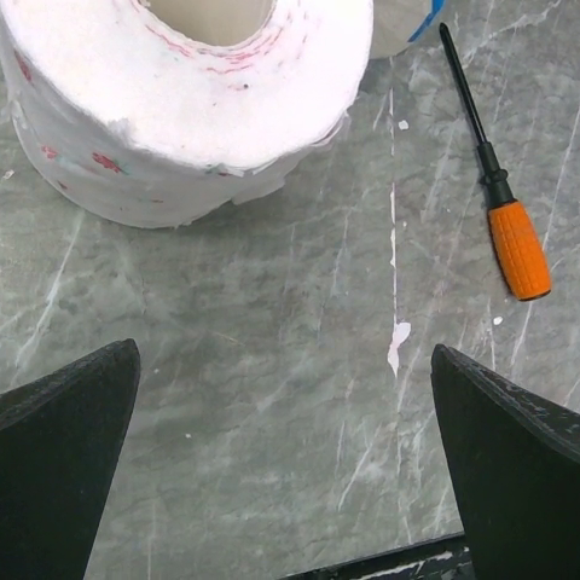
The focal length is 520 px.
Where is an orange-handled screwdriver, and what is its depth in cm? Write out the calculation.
Pixel: (514, 235)
Opposite edges: (440, 34), (535, 298)
Size in the image = √((535 − 440)² + (298 − 34)²) = 281 px
Actual size ≈ 18.1 cm
Depth = focal length × actual size / size in the image = 520 × 18.1 / 281 = 33.5 cm
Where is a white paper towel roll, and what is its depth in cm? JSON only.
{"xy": [168, 120], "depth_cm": 13.9}
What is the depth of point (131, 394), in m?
0.145
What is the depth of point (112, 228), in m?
0.242
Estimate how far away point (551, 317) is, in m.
0.374
